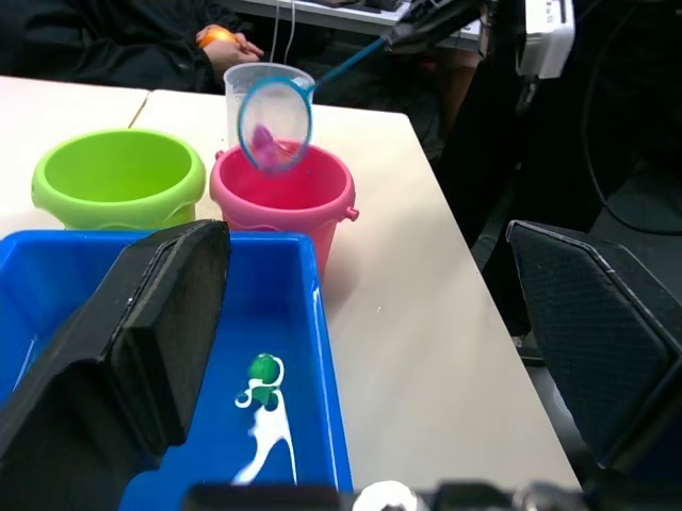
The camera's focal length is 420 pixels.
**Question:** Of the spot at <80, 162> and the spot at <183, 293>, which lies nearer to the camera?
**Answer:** The spot at <183, 293>

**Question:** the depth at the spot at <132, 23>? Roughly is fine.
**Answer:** ~85 centimetres

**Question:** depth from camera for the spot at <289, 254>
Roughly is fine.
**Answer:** ~30 centimetres

